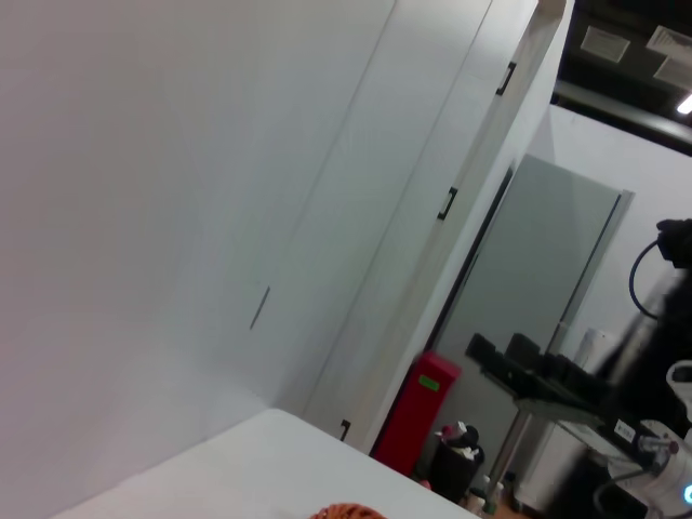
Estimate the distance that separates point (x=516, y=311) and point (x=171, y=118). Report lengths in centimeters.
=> 332.8 cm
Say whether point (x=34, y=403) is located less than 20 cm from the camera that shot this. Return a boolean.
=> false
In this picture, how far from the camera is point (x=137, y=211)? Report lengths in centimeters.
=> 36.9 cm
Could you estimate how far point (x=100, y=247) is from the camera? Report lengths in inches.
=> 13.8 in
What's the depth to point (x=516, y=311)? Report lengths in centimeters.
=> 350.4 cm
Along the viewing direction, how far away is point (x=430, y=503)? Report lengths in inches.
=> 30.6 in
